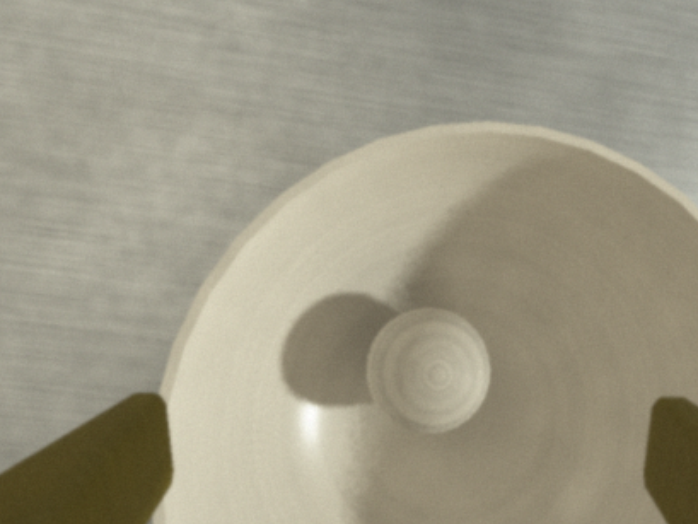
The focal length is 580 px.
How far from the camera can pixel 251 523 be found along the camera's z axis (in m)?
0.188

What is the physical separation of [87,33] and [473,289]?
0.181 meters

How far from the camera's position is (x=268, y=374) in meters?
0.202

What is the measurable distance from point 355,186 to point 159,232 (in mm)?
91

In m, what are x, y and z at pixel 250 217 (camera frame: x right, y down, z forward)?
(-0.038, -0.017, 0.233)

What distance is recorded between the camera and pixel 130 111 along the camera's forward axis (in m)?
0.237

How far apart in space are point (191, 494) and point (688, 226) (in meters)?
0.164

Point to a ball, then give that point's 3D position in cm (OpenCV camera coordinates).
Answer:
(429, 371), at (2.5, 3.4, 17.9)

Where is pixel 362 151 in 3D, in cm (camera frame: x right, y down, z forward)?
(0.4, -3.1, 16.2)

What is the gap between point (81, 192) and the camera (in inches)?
9.17

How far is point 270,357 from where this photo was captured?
0.660ft

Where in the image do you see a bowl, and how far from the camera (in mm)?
(557, 325), 221 mm

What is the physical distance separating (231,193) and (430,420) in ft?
0.383

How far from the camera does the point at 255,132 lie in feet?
0.776

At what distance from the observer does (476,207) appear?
203 mm

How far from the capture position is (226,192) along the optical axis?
0.234 metres
